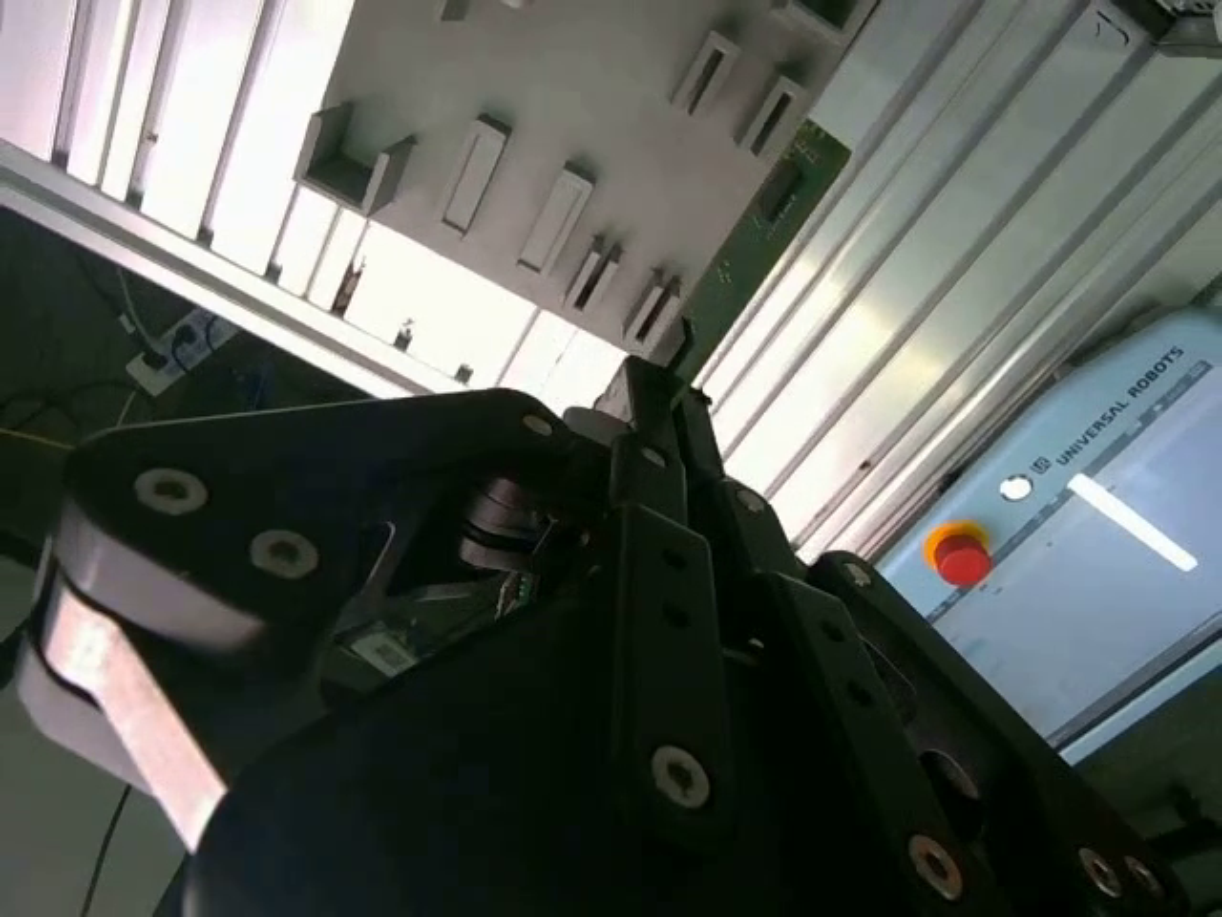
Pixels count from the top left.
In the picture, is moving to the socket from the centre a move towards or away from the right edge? Away from
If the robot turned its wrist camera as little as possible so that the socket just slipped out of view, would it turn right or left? Right
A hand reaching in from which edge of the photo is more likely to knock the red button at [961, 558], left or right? Right
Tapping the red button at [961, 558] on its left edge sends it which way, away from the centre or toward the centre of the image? Away from the centre
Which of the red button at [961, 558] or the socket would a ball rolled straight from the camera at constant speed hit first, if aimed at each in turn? The red button
